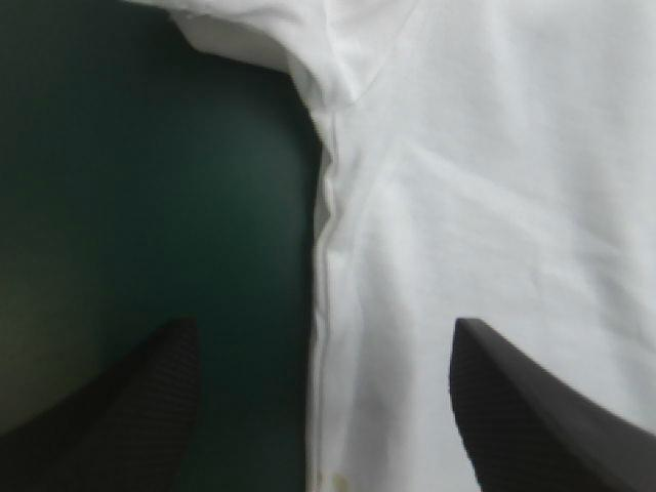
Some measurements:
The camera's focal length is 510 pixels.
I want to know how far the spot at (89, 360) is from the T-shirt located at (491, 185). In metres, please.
0.126 meters.
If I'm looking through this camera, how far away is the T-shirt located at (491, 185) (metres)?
0.158 meters.
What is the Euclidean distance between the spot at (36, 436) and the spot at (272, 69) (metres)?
0.107 meters.
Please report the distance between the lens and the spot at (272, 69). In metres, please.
0.145 meters.
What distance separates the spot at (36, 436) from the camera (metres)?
0.071 meters.
